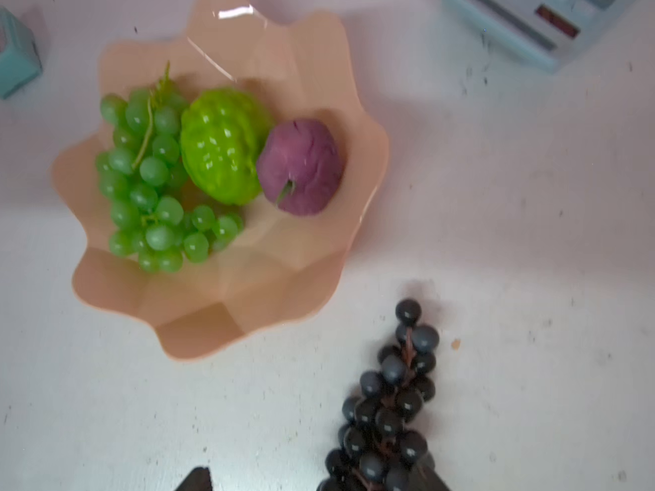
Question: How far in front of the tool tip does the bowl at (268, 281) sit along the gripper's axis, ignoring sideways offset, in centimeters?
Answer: About 17.4 cm.

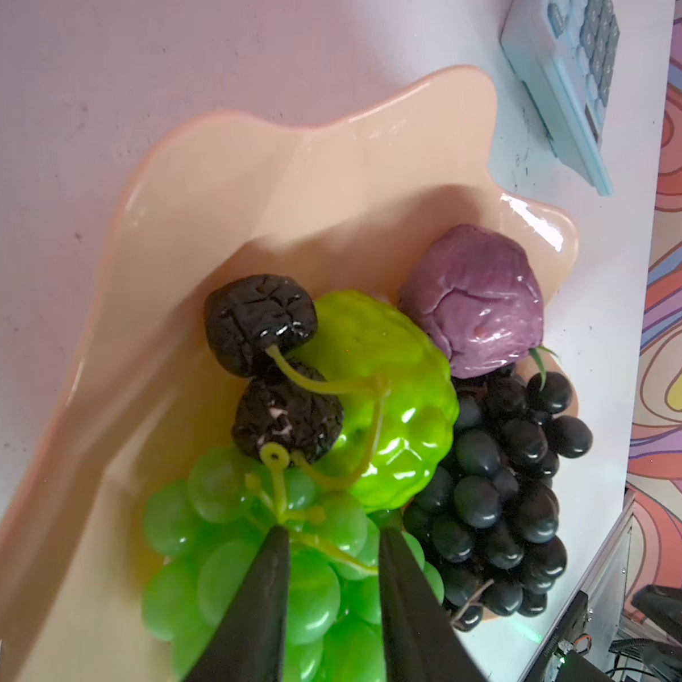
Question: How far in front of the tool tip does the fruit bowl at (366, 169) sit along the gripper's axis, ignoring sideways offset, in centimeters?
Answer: About 6.9 cm.

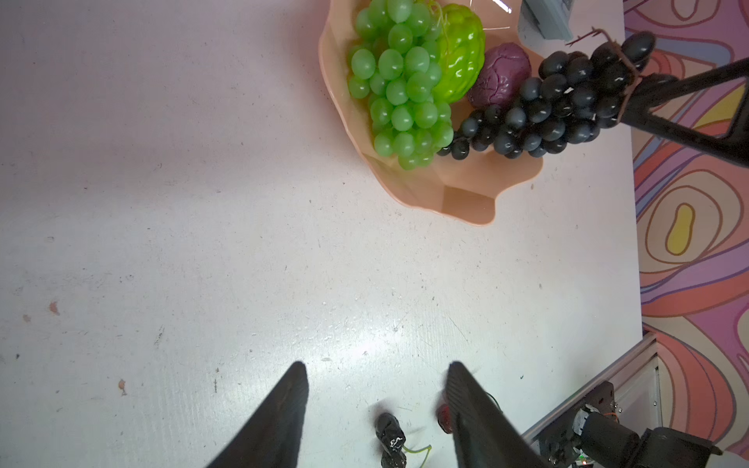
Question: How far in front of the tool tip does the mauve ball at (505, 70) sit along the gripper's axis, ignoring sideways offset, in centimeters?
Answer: About 21.7 cm.

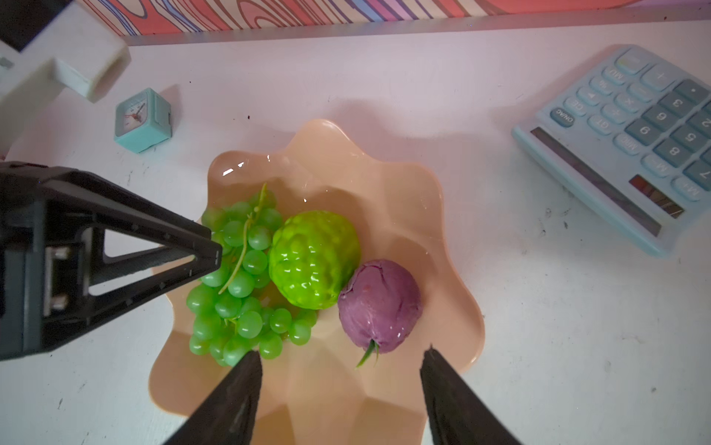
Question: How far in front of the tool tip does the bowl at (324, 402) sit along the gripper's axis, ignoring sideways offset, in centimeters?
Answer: About 5.3 cm.

